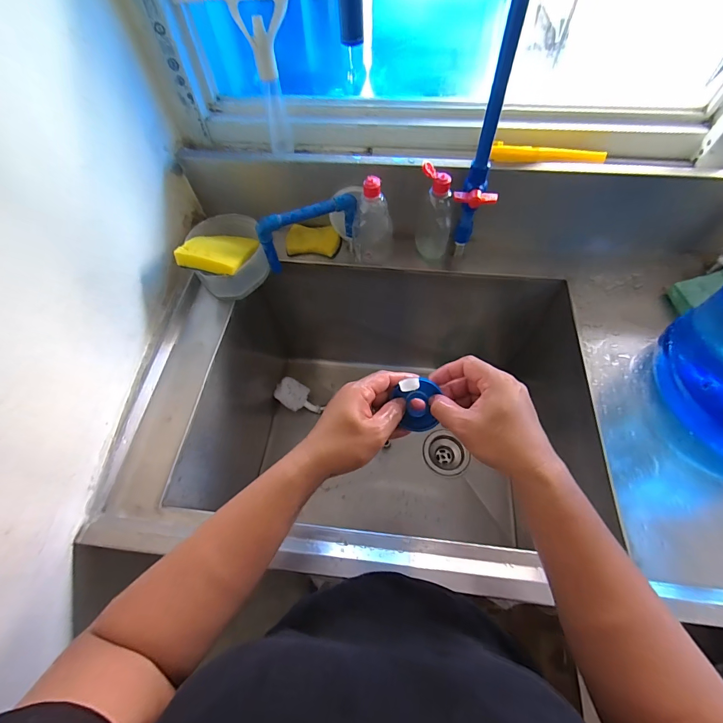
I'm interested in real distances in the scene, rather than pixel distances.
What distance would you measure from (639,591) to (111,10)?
2.914ft

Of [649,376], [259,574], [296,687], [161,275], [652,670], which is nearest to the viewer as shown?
[296,687]

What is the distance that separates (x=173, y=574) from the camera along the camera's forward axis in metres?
0.285

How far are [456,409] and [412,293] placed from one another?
92.6cm

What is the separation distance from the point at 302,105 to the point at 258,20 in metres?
0.128

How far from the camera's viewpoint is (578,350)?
0.598 meters

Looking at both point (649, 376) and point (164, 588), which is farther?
point (649, 376)

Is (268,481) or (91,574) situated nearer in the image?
(268,481)

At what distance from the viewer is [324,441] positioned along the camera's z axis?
0.327m

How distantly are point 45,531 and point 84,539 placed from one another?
0.054m

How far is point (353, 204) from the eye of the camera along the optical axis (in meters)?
0.622

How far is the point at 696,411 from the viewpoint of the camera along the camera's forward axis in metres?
0.504

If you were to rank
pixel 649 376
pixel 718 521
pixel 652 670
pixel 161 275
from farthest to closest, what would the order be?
pixel 161 275 > pixel 649 376 > pixel 718 521 > pixel 652 670

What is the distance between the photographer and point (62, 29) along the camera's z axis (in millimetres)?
428

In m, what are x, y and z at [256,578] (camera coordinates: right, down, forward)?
(-0.092, 0.189, 0.315)

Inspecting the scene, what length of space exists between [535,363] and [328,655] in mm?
750

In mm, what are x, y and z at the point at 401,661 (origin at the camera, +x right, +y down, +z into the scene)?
(25, 184, 222)

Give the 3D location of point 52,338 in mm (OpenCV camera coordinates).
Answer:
(-360, -27, 421)

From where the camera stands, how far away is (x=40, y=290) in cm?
40.7

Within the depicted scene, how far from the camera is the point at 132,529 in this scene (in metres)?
0.466

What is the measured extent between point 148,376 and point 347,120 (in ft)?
1.850

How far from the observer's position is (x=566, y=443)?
64.9 centimetres

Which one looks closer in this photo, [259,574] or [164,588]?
[164,588]
